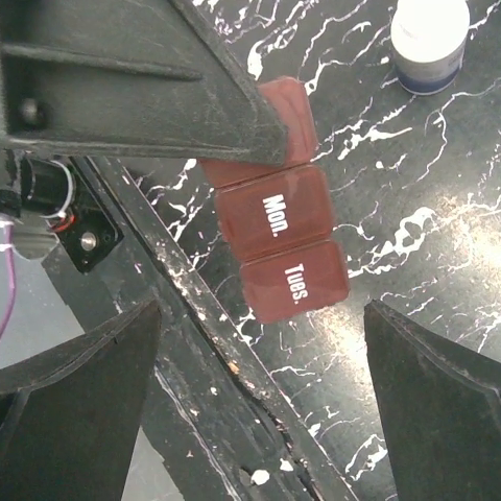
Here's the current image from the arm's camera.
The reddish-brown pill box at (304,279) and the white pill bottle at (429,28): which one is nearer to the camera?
The reddish-brown pill box.
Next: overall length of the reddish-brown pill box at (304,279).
3.9 cm.
